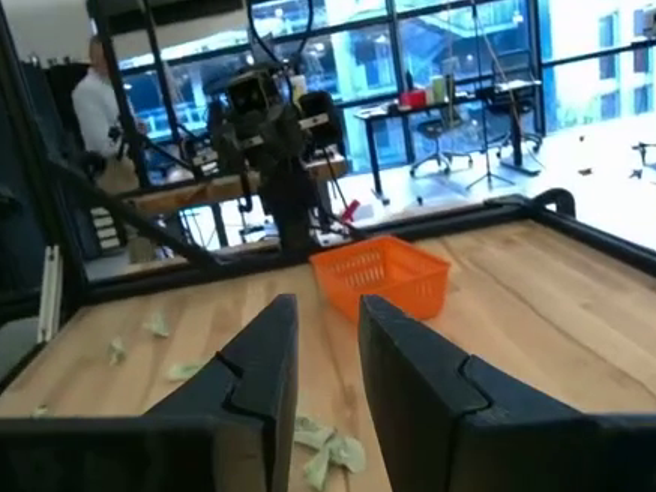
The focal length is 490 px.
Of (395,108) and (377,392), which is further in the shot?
(395,108)

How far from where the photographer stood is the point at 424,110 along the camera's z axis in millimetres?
3816

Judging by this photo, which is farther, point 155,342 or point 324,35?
point 324,35

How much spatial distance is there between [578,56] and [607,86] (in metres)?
0.339

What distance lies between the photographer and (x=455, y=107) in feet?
13.013

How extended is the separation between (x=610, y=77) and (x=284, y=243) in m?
4.271

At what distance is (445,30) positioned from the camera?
3951 millimetres

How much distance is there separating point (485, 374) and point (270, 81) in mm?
564

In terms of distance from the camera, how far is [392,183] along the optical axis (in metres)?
4.045

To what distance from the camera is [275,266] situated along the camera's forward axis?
763 millimetres

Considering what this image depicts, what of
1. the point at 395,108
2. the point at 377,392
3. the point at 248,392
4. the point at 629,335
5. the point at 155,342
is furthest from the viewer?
the point at 395,108

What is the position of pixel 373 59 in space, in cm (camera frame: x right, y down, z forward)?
(35.7, -151.1, 397.4)

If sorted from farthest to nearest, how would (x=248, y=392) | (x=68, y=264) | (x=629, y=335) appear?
(x=68, y=264) → (x=629, y=335) → (x=248, y=392)

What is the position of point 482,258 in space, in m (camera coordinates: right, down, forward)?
(0.203, 0.017, 0.668)

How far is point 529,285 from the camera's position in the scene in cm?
56.7

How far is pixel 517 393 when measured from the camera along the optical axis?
6.9 cm

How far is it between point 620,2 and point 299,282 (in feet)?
14.676

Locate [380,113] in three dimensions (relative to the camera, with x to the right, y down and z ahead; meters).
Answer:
(0.404, -1.042, 3.872)

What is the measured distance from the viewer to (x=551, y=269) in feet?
1.969

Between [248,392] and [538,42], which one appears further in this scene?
[538,42]

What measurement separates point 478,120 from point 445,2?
0.966 meters

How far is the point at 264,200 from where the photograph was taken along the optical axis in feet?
2.428

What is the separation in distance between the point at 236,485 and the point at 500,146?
4358 mm
